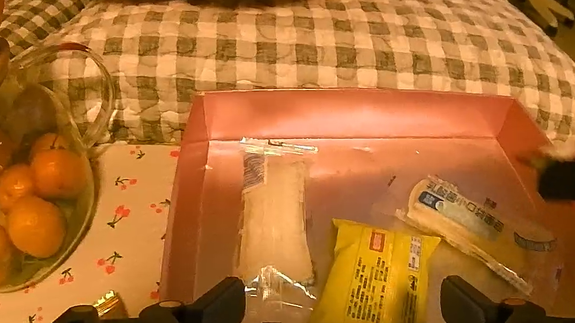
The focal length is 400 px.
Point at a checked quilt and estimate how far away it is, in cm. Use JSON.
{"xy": [346, 38], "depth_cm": 30.6}
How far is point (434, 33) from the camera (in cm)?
32.6
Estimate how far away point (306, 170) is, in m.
0.26
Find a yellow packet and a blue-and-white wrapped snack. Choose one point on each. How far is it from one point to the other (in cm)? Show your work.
Yellow packet: at (370, 298), depth ≈ 19.6 cm
Blue-and-white wrapped snack: at (465, 225), depth ≈ 23.9 cm
Difference across the image ≈ 7.0 cm
Depth difference = 23.9 − 19.6 = 4.3 cm
Distance = √(difference across the image² + depth difference²) = √(7.0² + 4.3²) = 8.2 cm
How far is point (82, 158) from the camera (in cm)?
22.6
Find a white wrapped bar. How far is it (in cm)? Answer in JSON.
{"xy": [273, 225], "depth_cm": 22.4}
